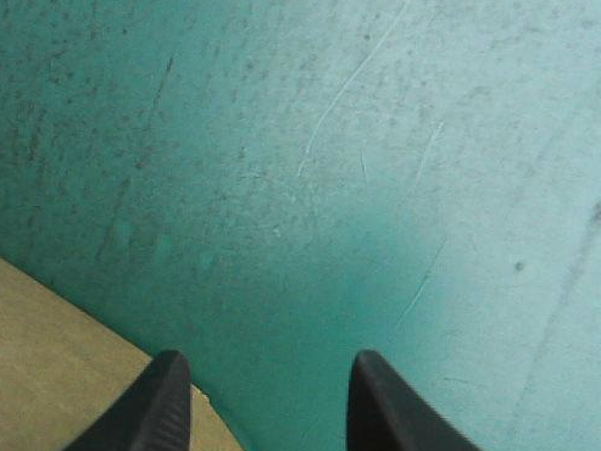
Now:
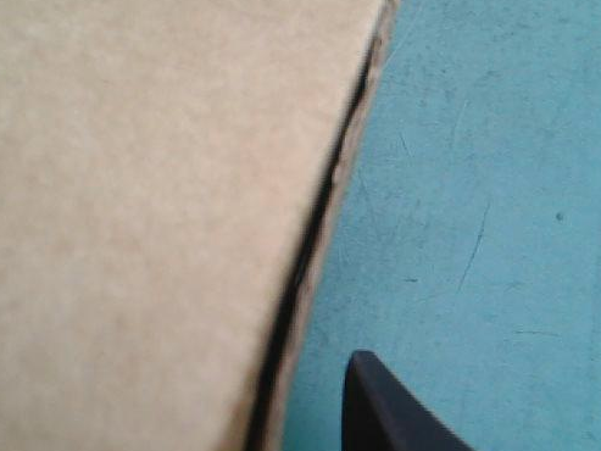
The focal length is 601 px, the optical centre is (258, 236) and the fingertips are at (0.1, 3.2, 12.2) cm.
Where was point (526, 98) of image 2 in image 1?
[513, 124]
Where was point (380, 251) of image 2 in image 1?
[320, 282]
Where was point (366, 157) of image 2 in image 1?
[321, 180]
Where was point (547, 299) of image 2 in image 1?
[484, 350]
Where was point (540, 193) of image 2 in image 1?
[505, 236]
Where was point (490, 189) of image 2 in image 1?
[448, 228]
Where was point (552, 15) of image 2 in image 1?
[575, 14]
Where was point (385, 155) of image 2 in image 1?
[341, 179]
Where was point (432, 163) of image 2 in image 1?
[389, 193]
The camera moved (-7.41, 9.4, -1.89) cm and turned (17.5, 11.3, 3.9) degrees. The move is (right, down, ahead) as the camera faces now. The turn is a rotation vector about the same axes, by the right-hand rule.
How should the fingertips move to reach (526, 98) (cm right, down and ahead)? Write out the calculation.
In image 1: (513, 124)
Lens distortion: small
Corrected for the turn = (513, 124) rotated by (-17.5, -11.3, -3.9) degrees = (378, 299)
Disparity in y = 299 − 98 = 201 px
Pixels from centre = 299 − 236 = 63 px
Depth = (focal length × move down − pixels from centre × move ahead) / disparity = (601 × 9.4 − 63 × (-1.89)) / 201 = (5649.4 − (-119.07)) / 201 = 5768.47 / 201 = 28.7 cm
Right of the camera = (x − centre x) × depth / focal length = (526 − 258) × 28.7 / 601 = 12.8 cm
Down from the camera = (y − centre y) × depth / focal length = (98 − 236) × 28.7 / 601 = -6.6 cm
From the fingertips = (right, down, depth) − fingertips = (12.8, -6.6, 28.7) − (0.1, 3.2, 12.2) = (12.7, -9.8, 16.5) cm
Between the fingers? no
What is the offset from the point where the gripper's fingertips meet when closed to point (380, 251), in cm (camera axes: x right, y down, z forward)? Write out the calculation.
In image 1: (320, 282)
Lens distortion: small
Corrected for the turn = (320, 282) rotated by (-17.5, -11.3, -3.9) degrees = (210, 477)
Disparity in y = 477 − 251 = 226 px
Pixels from centre = 477 − 236 = 241 px
Depth = (focal length × move down − pixels from centre × move ahead) / disparity = (601 × 9.4 − 241 × (-1.89)) / 226 = (5649.4 − (-455.49)) / 226 = 6104.89 / 226 = 27.0 cm
Right of the camera = (x − centre x) × depth / focal length = (380 − 258) × 27.0 / 601 = 5.5 cm
Down from the camera = (y − centre y) × depth / focal length = (251 − 236) × 27.0 / 601 = 0.7 cm
From the fingertips = (right, down, depth) − fingertips = (5.5, 0.7, 27.0) − (0.1, 3.2, 12.2) = (5.4, -2.5, 14.8) cm
Between the fingers? no
